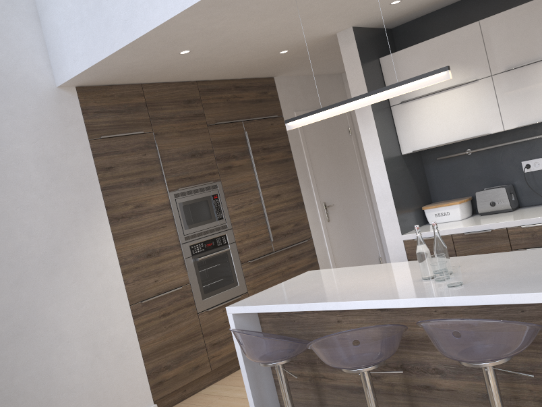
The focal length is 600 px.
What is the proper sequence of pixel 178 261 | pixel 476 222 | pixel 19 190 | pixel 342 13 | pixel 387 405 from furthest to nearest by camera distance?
pixel 178 261
pixel 476 222
pixel 342 13
pixel 19 190
pixel 387 405

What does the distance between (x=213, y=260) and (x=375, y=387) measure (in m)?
8.59

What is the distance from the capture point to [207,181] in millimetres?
5097

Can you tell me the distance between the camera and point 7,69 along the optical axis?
3935mm

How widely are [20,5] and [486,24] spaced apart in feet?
10.7

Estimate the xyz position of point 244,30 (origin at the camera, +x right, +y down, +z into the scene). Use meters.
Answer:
(-0.18, -1.14, 3.94)

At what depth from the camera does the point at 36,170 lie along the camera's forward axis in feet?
13.1

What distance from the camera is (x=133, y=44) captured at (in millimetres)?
3605

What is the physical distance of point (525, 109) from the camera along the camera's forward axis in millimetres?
4186

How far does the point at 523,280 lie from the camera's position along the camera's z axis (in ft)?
8.20

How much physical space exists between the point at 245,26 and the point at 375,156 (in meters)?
1.50

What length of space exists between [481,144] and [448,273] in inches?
94.5

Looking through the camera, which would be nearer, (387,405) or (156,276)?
(387,405)

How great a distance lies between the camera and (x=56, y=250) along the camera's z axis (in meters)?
4.00

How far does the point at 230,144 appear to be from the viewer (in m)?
5.37

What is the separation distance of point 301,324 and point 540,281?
1.34 m

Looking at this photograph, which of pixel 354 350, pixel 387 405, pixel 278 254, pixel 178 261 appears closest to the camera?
pixel 354 350

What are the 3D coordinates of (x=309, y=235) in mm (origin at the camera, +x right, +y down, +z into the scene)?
(385, 323, 5991)

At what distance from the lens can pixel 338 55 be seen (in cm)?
564

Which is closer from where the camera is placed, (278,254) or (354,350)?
(354,350)

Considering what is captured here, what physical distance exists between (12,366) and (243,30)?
2.60 meters

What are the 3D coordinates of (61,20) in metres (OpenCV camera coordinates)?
(-1.42, -1.24, 3.99)

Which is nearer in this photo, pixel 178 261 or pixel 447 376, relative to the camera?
pixel 447 376
